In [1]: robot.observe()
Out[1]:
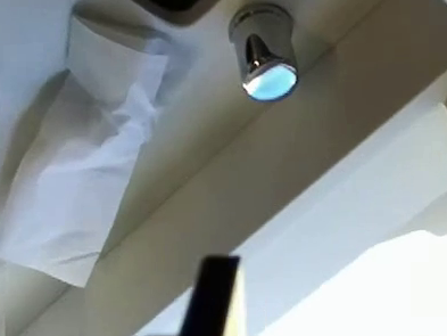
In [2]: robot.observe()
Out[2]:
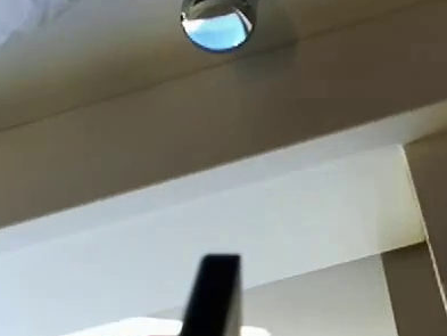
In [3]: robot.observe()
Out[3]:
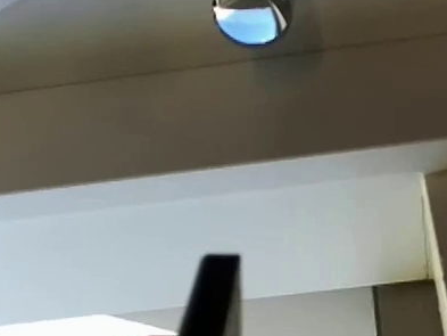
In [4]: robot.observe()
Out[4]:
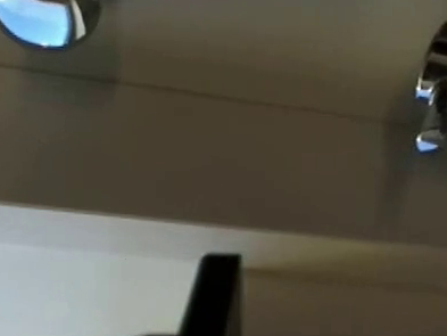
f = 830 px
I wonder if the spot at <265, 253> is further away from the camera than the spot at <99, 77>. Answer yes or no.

no

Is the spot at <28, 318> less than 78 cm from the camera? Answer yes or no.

yes

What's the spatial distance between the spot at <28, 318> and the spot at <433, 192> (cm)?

17.9

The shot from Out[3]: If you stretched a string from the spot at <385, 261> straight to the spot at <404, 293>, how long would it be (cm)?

3.4

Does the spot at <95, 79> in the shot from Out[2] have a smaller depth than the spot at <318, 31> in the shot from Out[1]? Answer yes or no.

yes

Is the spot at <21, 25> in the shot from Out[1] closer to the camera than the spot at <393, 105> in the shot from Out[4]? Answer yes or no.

no

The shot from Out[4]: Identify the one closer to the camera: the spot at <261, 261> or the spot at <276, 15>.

spot at <261, 261>

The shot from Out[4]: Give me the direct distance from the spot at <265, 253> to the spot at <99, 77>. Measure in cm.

12.2

